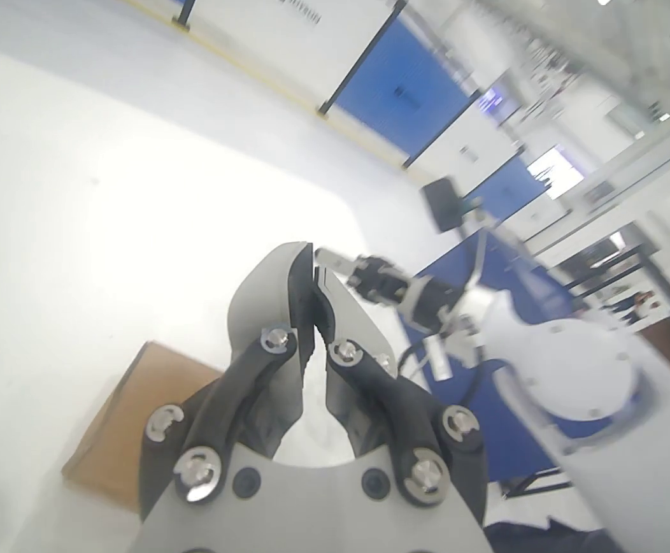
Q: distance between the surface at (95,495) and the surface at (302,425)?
18.5 cm
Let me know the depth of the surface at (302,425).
32.1 cm
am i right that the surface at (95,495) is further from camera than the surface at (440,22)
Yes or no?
no
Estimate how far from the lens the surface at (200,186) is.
42.5 cm
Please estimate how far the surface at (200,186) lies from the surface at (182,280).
17.0 cm
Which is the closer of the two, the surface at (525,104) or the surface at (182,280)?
the surface at (182,280)
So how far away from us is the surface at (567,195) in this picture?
541.8 cm
